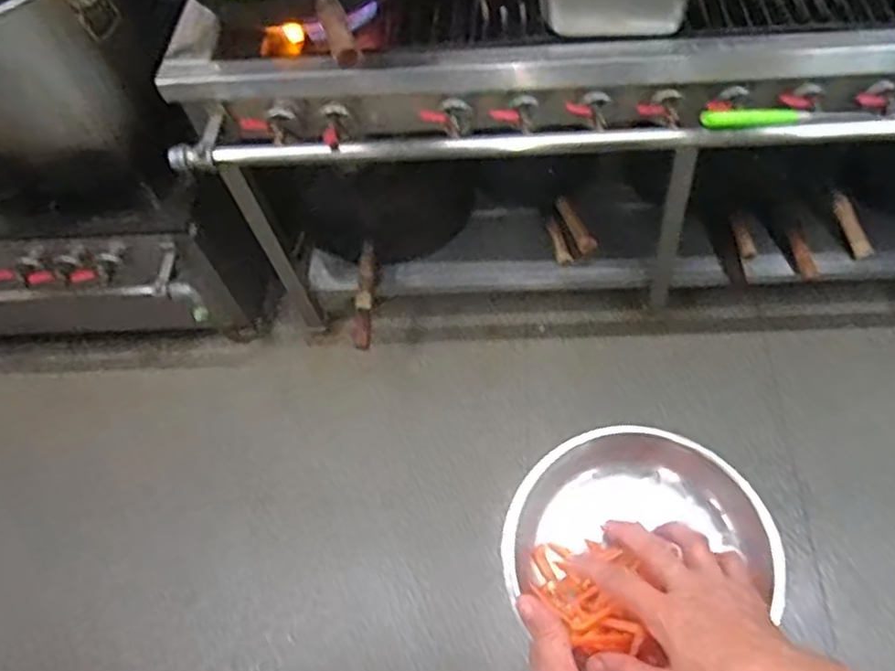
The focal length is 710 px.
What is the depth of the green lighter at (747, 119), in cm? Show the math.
Edge pixels: (699, 118), (808, 115)
True span ~ 17.5 cm
Span in pixels = sqrt((808 - 699)**2 + (118 - 115)**2) = 109 px
Depth = focal length * true span / span in pixels = 710 * 17.5 / 109 = 114.0 cm
